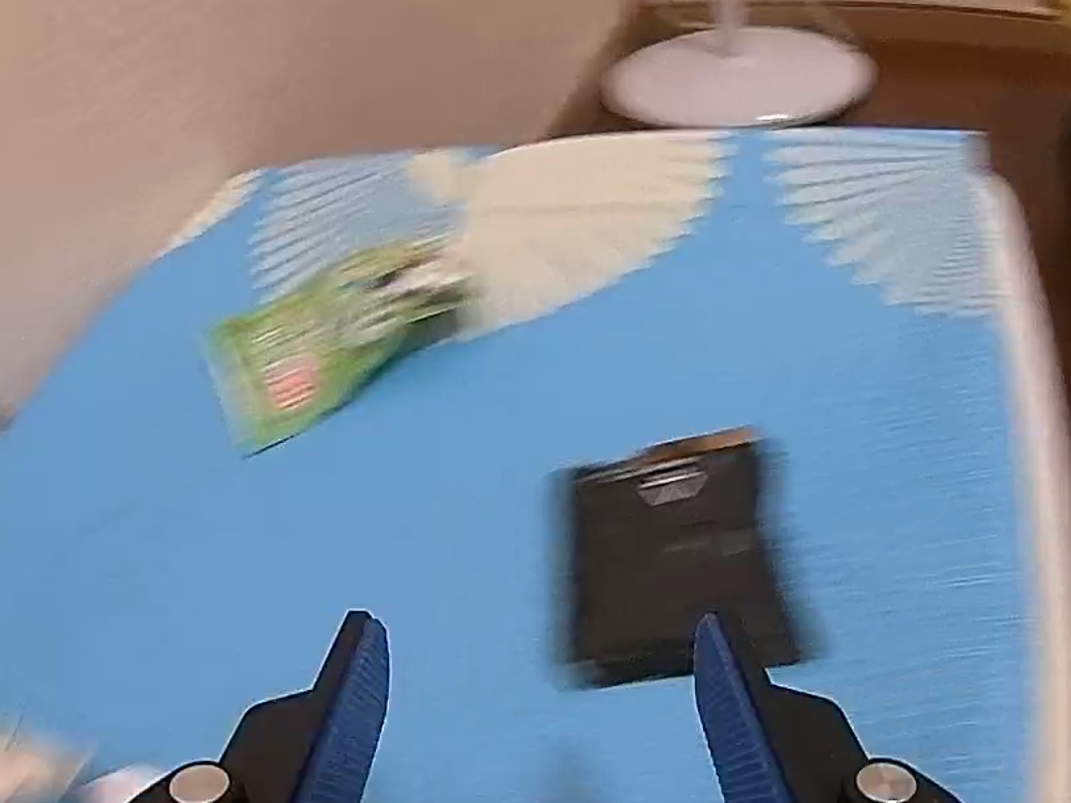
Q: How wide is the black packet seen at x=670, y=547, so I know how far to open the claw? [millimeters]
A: Close to 67 mm.
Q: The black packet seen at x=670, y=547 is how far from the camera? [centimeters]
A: Close to 24.3 cm.
